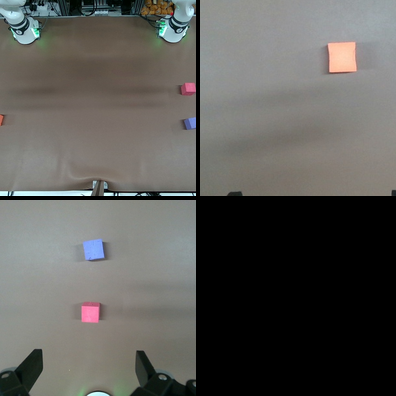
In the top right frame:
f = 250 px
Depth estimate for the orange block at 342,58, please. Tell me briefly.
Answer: The camera is 21.6 inches from the orange block at 342,58.
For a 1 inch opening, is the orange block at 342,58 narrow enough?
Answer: Nope.
